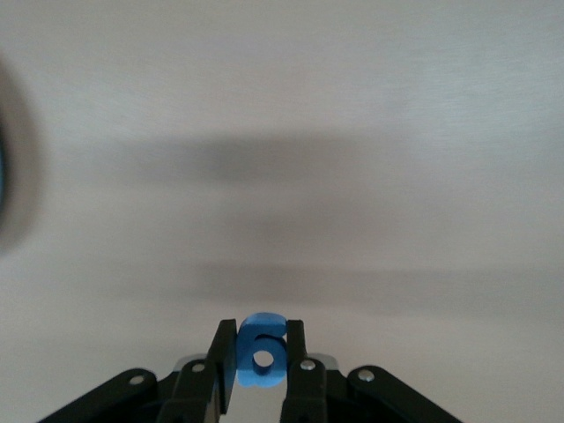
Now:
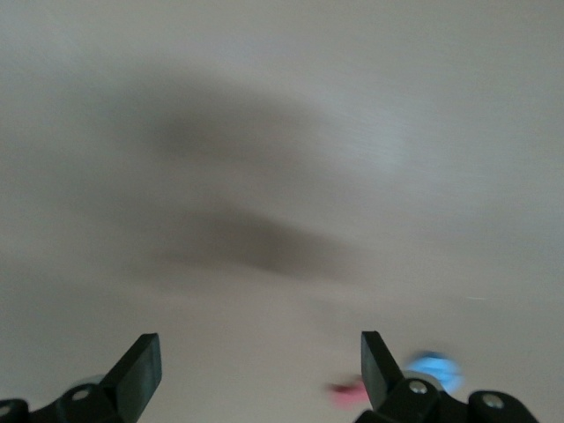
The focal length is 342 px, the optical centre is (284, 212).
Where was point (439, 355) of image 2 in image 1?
out of view
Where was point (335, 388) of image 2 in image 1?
out of view
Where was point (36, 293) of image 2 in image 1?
[273, 212]
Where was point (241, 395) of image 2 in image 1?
[530, 286]
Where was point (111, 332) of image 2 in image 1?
[360, 239]
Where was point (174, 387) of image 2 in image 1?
[443, 291]
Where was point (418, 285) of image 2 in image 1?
out of view
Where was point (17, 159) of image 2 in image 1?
[235, 64]
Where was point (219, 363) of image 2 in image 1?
[497, 249]
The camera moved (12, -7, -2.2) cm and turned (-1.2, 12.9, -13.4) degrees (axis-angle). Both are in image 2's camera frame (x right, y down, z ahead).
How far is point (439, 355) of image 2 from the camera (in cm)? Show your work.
Match in image 1: out of view, so can't triangulate
Depth ≈ 24.6 cm
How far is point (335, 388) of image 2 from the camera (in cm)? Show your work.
Match in image 1: out of view, so can't triangulate
Depth ≈ 25.4 cm
